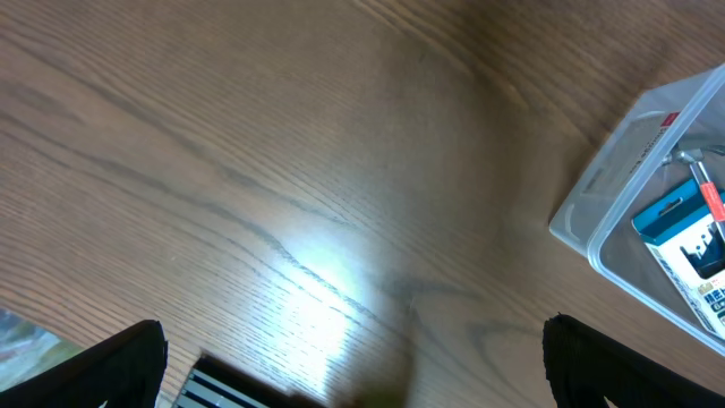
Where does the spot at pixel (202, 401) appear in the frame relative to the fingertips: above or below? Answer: below
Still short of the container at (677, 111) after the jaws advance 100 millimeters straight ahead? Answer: yes
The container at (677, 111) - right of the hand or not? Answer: yes
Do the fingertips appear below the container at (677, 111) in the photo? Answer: yes
